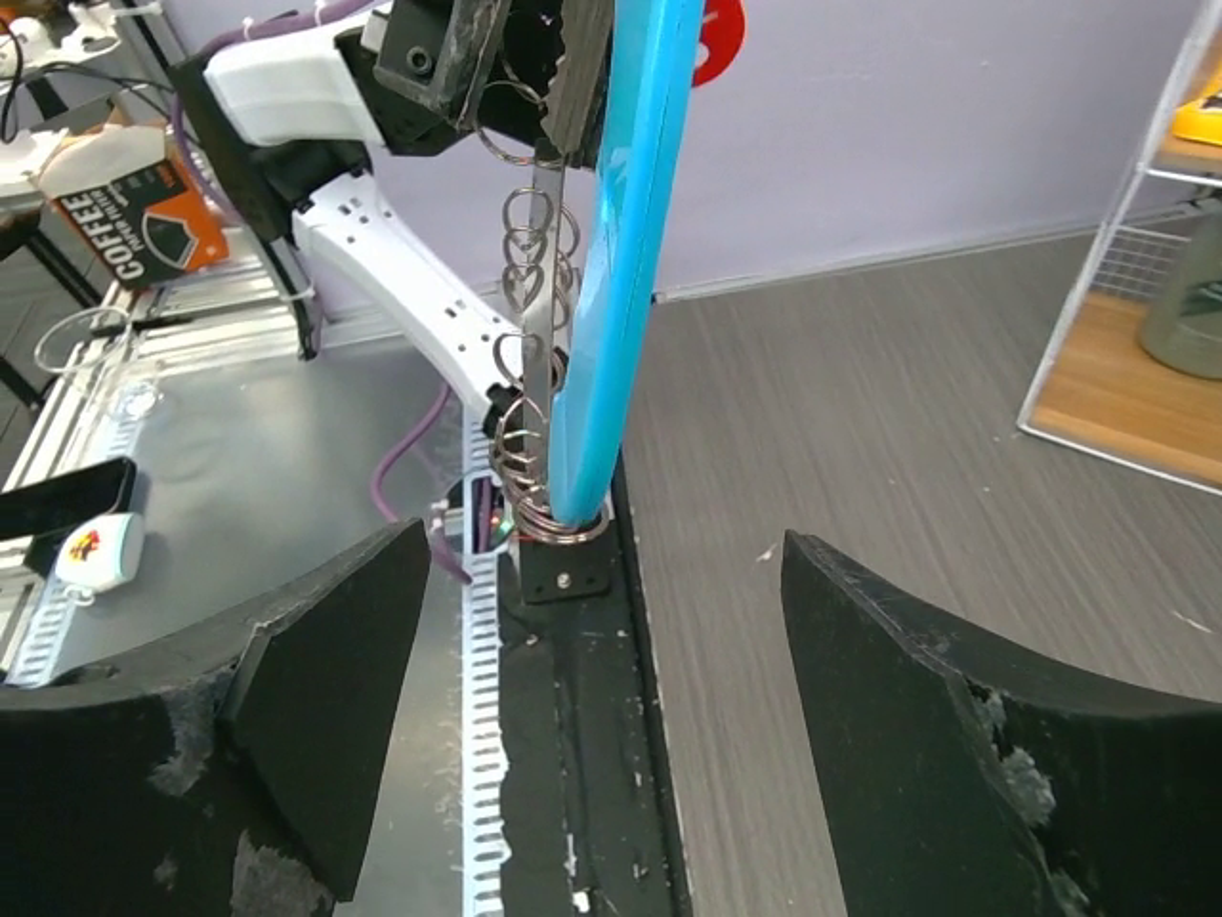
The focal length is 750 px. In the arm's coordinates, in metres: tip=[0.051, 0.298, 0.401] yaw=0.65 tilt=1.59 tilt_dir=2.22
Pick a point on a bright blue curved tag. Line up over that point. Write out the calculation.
Bright blue curved tag: at (655, 39)
Spot straight below the gripper: (599, 547)
Error right in the image ≈ 0.019 m
Error up in the image ≈ -0.001 m
Image right, in the arm's axes = (cos(yaw), sin(yaw)) = (cos(0.65), sin(0.65)) = (0.796, 0.605)
Image up, in the arm's axes = (-sin(yaw), cos(yaw)) = (-0.605, 0.796)
Move = error right * image right + error up * image up = 0.019 * (0.796, 0.605) + (-0.001) * (-0.605, 0.796) = (0.016, 0.011) m
Goal = tip + move = (0.051, 0.298) + (0.016, 0.011) = (0.067, 0.309) m
Length of the move = sqrt(0.016^2 + 0.011^2) = 0.019 m
Lined up already (within 0.02 m)? 0.019 < 0.02, so yes
